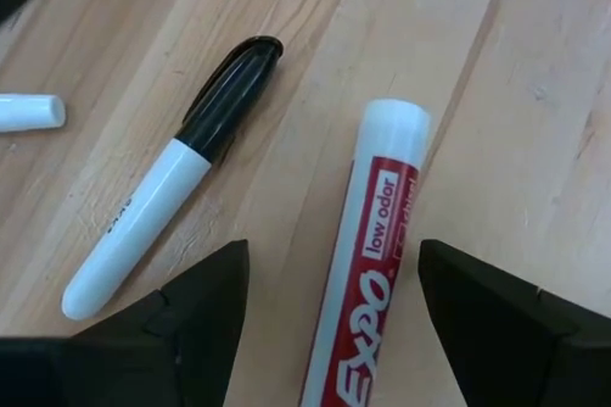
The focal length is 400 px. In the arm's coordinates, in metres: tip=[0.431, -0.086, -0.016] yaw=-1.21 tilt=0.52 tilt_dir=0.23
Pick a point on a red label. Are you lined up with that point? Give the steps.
Red label: at (379, 261)
Where the gripper would land: (338, 260)
Offset right in the picture: about 0.005 m
Offset up in the picture: about 0.000 m
Picture right, in the arm's axes = (cos(yaw), sin(yaw)) = (cos(-1.21), sin(-1.21)) = (0.353, -0.936)
Picture up, in the arm's axes = (-sin(yaw), cos(yaw)) = (0.936, 0.353)
Move = offset right * picture right + offset up * picture up = 0.005 * (0.353, -0.936) + 0.000 * (0.936, 0.353) = (0.002, -0.005) m
New position = tip + move = (0.431, -0.086) + (0.002, -0.005) = (0.433, -0.091) m
Distance to move = sqrt(0.002^2 + (-0.005)^2) = 0.005 m
Lined up (within 0.02 m)? 0.005 < 0.02, so yes
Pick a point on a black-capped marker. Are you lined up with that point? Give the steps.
Black-capped marker: at (149, 207)
Where the gripper would land: (338, 260)
Offset right in the picture: about -0.049 m
Offset up in the picture: about 0.013 m
Picture right, in the arm's axes = (cos(yaw), sin(yaw)) = (cos(-1.21), sin(-1.21)) = (0.353, -0.936)
Picture up, in the arm's axes = (-sin(yaw), cos(yaw)) = (0.936, 0.353)
Move = offset right * picture right + offset up * picture up = -0.049 * (0.353, -0.936) + 0.013 * (0.936, 0.353) = (-0.005, 0.050) m
New position = tip + move = (0.431, -0.086) + (-0.005, 0.050) = (0.426, -0.036) m
Distance to move = sqrt((-0.005)^2 + 0.050^2) = 0.050 m
Lined up (within 0.02 m)? 0.050 >= 0.02, so no
